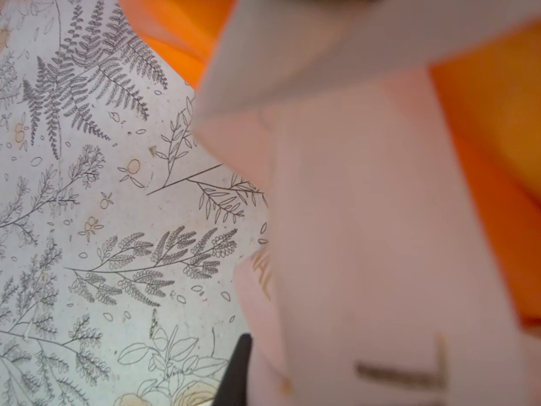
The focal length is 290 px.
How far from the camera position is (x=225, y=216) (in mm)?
143

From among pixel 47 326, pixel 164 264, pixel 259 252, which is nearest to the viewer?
pixel 259 252

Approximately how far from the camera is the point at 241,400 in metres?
0.070

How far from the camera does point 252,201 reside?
0.455ft

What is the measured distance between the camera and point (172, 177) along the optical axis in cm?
15.5

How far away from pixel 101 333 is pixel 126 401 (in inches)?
1.35

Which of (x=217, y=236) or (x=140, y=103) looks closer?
(x=217, y=236)

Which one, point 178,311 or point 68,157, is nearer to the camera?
point 178,311

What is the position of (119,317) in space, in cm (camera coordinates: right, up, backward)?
(-8.0, -5.6, -15.9)

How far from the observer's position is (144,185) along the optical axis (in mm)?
161

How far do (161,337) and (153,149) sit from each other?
3.60 inches

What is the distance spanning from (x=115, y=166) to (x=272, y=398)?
14.9 centimetres

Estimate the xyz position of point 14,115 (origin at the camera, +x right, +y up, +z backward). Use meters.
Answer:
(-0.183, 0.058, -0.204)

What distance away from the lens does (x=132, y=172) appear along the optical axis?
16.4 centimetres

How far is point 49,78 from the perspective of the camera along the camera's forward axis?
195mm

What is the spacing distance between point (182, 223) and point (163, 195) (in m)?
0.018

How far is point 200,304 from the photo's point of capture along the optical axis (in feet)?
0.472
